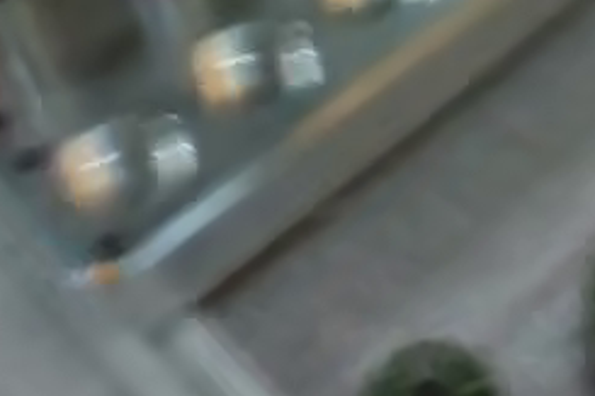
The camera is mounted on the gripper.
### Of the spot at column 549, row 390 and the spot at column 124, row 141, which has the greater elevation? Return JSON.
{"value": "spot at column 124, row 141"}

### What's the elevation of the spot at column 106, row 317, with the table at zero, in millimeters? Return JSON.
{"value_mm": 34}

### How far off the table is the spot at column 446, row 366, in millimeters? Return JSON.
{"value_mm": 37}

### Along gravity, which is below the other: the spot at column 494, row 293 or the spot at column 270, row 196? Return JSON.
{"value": "spot at column 494, row 293"}

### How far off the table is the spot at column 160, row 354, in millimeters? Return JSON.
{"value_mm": 21}

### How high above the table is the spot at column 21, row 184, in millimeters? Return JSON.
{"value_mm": 53}

